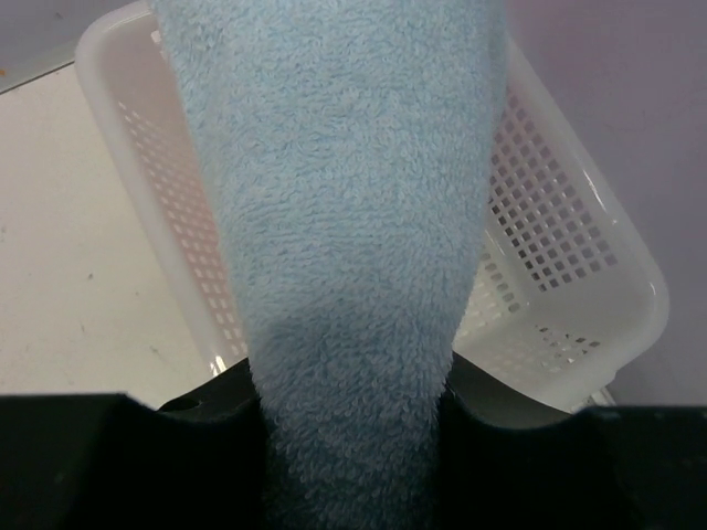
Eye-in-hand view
Input: From where this photo was taken, how far away is the spot at (418, 231)?
Output: 8.0cm
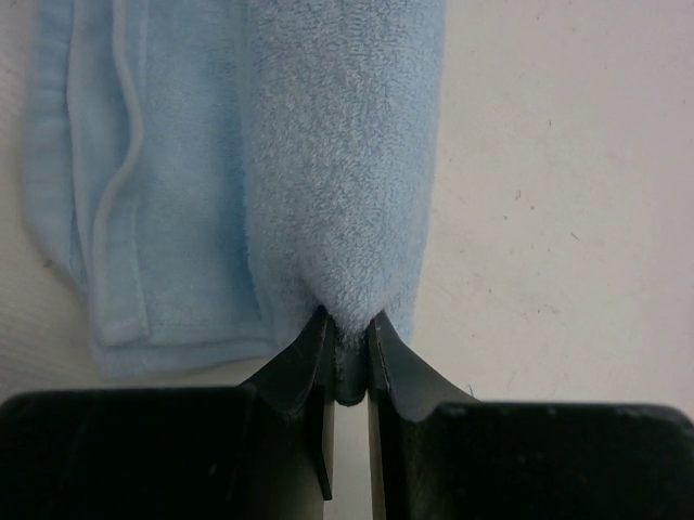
Input: From where this photo was taken, how far away is the spot at (519, 250)?
Output: 27.6cm
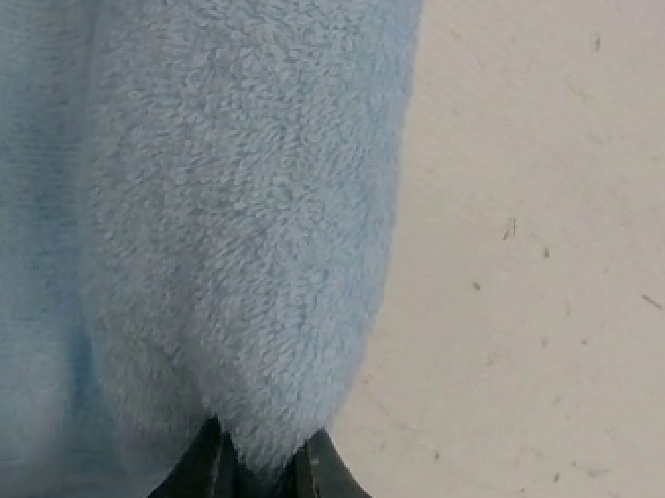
Input: From where this photo was taken, how far away is the spot at (339, 300)?
Output: 13.6cm
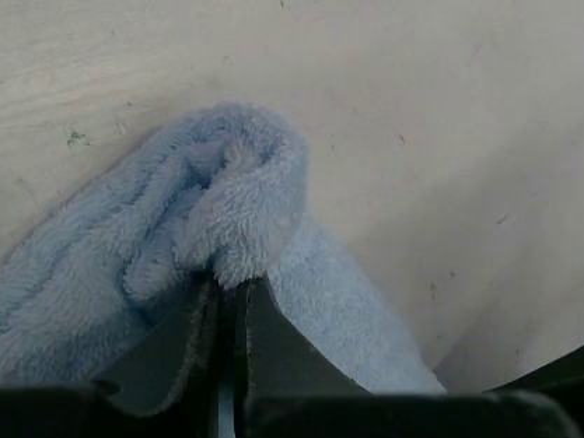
Input: From where this photo was taken, how far away is the spot at (9, 351)?
Output: 12.2cm
